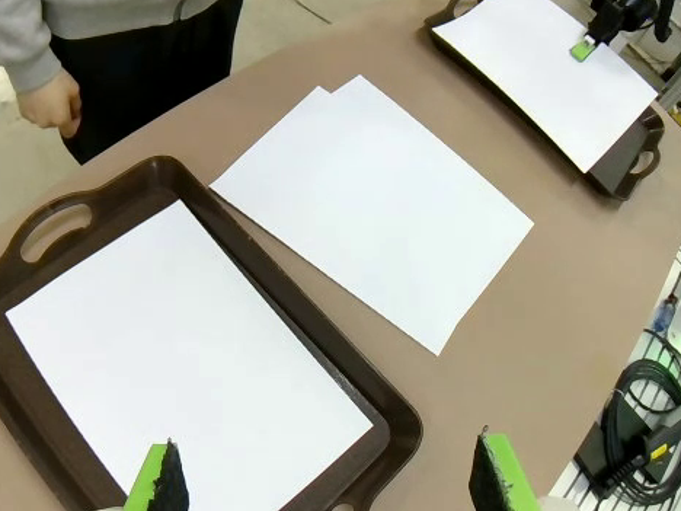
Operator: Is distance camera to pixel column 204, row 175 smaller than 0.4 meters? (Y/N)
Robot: N.
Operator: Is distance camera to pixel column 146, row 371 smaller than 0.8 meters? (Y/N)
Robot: Y.
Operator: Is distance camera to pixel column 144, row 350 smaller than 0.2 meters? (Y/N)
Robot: N.
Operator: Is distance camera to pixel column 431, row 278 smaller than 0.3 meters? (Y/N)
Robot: N.
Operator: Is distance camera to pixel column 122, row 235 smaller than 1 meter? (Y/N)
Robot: Y.
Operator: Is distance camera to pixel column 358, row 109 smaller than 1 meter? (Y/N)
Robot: Y.
